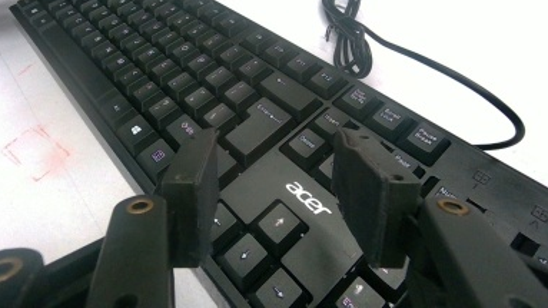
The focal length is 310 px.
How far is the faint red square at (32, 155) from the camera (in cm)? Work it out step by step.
Actual size ≈ 2.5 cm
Edges: (21, 169), (49, 137)
Size in the image = √((49 − 21)² + (169 − 137)²) = 43 px
Distance from the camera = focal length × actual size ÷ size in the image = 310 × 2.5 ÷ 43 = 18.0 cm
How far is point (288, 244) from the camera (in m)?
0.13
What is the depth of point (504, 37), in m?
0.22
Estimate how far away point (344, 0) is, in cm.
26.2
